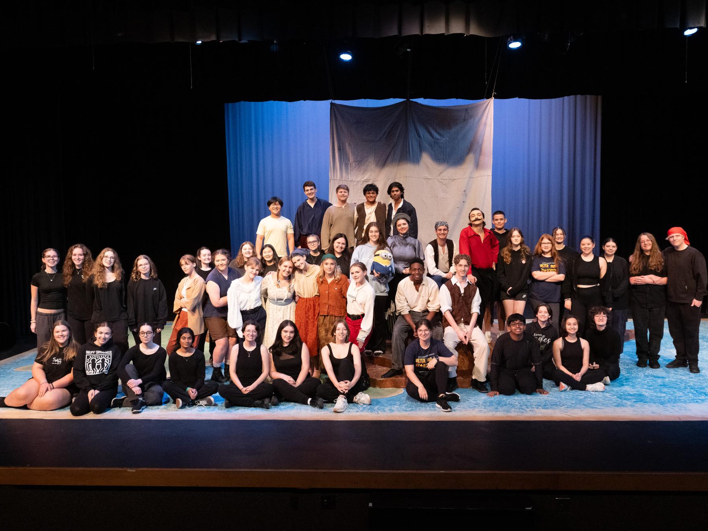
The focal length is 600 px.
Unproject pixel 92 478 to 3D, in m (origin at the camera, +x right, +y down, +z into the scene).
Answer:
(-1.50, 1.22, 3.46)

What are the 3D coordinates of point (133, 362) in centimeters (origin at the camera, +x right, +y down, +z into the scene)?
(-180, 80, 493)

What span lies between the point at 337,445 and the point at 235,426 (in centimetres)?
85

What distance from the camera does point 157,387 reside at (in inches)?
189

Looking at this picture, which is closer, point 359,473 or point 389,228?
point 359,473

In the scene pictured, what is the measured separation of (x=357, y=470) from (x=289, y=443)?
0.64 m

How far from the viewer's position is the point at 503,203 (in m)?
8.53

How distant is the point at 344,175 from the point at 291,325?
315 centimetres

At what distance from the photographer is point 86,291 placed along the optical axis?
17.8ft

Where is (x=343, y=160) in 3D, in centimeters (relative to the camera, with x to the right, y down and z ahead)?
(-13, -132, 752)

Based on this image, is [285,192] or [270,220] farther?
[285,192]

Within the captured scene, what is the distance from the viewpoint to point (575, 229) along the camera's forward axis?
8.31 metres

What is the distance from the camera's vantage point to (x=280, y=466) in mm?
3459

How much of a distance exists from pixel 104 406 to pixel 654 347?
4.98 meters

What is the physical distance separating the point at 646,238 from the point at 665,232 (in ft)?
10.6

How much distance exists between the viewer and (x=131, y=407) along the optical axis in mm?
4688

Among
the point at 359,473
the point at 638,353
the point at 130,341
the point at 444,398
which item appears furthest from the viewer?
the point at 130,341

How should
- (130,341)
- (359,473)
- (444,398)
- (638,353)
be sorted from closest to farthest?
1. (359,473)
2. (444,398)
3. (638,353)
4. (130,341)

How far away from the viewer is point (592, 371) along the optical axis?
515 centimetres

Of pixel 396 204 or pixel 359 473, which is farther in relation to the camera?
pixel 396 204

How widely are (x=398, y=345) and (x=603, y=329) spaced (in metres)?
1.84

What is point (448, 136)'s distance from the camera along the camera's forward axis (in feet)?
24.5

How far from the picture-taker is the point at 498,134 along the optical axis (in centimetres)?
834
